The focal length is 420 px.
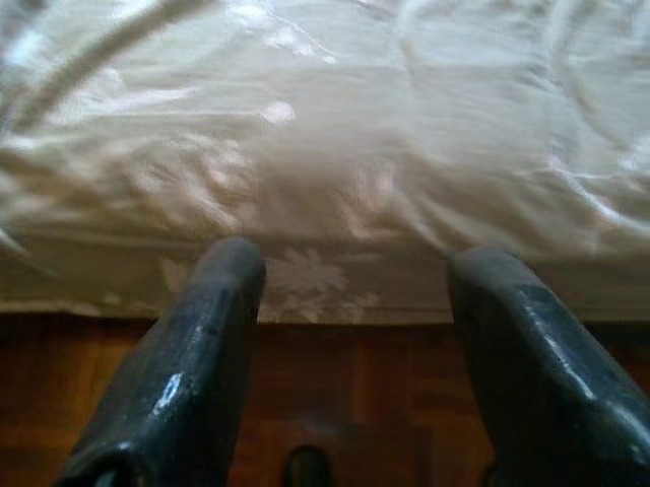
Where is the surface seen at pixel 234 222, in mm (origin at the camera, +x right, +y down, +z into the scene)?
(-70, -14, 317)

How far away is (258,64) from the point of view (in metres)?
0.333

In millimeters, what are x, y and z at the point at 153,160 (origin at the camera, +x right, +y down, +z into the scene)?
(-127, -60, 304)

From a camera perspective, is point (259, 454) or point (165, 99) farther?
point (259, 454)

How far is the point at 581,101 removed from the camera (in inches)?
14.19

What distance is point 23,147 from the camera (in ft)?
0.973

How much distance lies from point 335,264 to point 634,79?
1.069 ft

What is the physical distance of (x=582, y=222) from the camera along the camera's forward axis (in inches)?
13.14

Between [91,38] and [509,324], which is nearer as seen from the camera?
[509,324]

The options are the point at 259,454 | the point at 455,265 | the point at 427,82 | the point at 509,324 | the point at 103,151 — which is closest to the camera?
the point at 509,324

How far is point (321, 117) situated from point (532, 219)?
19.0 cm

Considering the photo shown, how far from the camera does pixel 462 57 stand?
1.182 ft

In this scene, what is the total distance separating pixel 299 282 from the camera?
0.403 metres

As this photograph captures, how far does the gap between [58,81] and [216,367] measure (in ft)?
1.108

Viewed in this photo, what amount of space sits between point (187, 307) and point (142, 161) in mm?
271

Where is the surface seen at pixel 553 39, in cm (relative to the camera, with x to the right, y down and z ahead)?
(21.5, -19.1, 38.2)

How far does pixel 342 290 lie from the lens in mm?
417

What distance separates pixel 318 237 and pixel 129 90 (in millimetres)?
184

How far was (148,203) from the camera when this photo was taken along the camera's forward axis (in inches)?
12.10

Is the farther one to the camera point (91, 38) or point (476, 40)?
point (476, 40)

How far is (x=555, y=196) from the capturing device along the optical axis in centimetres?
33.2

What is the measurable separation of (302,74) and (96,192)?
183mm

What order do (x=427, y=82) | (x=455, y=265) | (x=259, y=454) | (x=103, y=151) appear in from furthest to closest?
(x=259, y=454), (x=427, y=82), (x=103, y=151), (x=455, y=265)
